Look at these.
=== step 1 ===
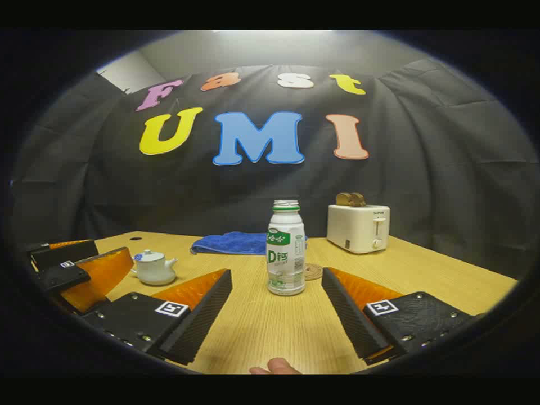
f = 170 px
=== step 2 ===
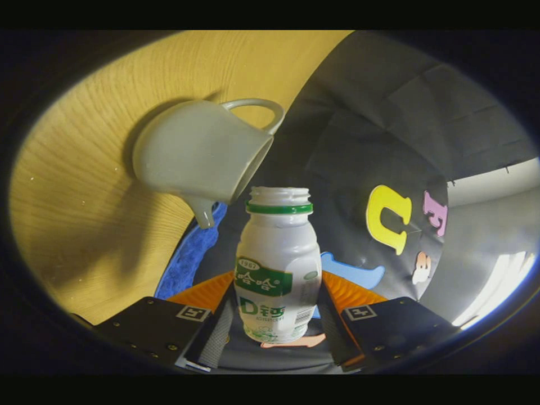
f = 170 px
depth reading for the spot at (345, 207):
22.1 inches
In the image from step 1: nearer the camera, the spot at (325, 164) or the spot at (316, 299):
the spot at (316, 299)
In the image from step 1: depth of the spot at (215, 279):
4.6 inches
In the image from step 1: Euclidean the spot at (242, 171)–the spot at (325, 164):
13.0 inches
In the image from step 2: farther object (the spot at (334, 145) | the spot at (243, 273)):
the spot at (334, 145)
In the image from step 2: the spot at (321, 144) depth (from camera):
21.0 inches
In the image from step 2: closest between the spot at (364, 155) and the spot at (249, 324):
the spot at (249, 324)
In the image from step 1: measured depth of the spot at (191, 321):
2.2 inches
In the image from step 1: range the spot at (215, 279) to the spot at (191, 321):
2.4 inches
